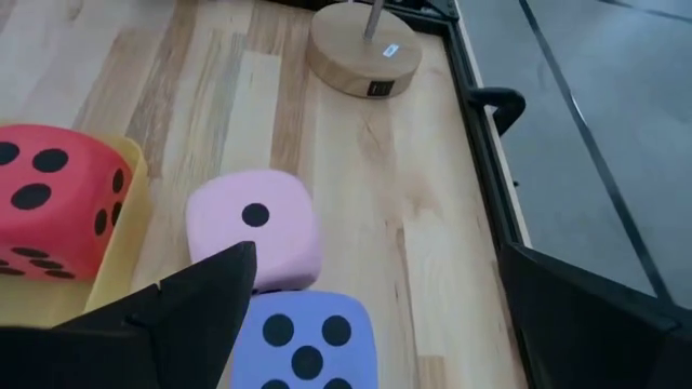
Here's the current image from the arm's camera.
Prompt: Considering only the image's vertical axis, to reach the pink die seen at <251, 205>, which way does the purple die seen at <304, 349> need to move?
Response: up

Prompt: Is the straight-line distance between the gripper's fingertips and the red die seen at <66, 174> at most 0.3m? Write 1 for yes and 0 for no.
Response: 1

Prompt: In screen terms, is the yellow tray seen at <39, 303> up or down from the red die seen at <66, 174>?
Response: down

Prompt: Must the yellow tray seen at <39, 303> go left or right to be in the horizontal centre of the picture?
Response: right

Prompt: relative to the purple die seen at <304, 349>, is the red die seen at <66, 174> left or right in the picture?
Response: left

Prompt: Would the fingertips move past the pink die seen at <251, 205> with the gripper advancing 0.2m? Write 1 for yes and 0 for no.
Response: 1

Prompt: Quick check: is the pink die seen at <251, 205> on the right side of the gripper? Write 1 for yes and 0 for no.
Response: 0

